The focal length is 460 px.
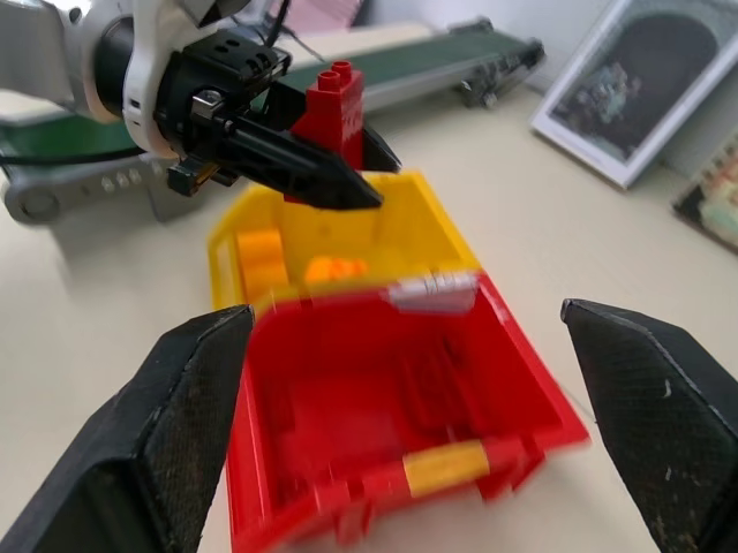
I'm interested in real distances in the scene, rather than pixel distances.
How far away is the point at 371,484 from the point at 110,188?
29.6 centimetres

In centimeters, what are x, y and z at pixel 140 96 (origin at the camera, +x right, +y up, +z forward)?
(-9.3, 7.6, 18.8)

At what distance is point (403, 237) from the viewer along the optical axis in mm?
390

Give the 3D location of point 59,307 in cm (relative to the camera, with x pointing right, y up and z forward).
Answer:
(-22.3, -2.2, 33.0)

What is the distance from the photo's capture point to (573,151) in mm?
582

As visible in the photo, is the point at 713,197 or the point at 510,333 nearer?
the point at 510,333

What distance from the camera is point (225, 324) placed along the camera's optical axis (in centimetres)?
8.6

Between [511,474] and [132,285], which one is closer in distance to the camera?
[511,474]

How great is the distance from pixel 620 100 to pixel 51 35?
58.3 centimetres

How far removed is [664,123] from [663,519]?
578 millimetres

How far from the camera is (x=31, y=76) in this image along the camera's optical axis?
203mm

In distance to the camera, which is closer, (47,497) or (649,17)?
(47,497)

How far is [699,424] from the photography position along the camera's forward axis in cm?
6.2

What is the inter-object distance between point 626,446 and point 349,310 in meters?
0.193

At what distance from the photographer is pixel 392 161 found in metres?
0.243

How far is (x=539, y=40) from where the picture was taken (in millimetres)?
679

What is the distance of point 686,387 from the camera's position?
0.065 m

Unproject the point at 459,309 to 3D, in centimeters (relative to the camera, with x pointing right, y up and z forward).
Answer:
(6.3, -2.1, 29.2)

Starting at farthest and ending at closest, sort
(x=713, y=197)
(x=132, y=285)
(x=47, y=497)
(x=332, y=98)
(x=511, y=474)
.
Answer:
(x=713, y=197), (x=132, y=285), (x=511, y=474), (x=332, y=98), (x=47, y=497)

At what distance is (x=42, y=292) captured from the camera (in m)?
0.337

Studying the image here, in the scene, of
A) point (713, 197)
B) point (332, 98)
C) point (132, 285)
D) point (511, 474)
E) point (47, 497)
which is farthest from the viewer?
point (713, 197)

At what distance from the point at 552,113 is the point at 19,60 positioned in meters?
0.587

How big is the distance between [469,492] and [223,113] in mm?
243
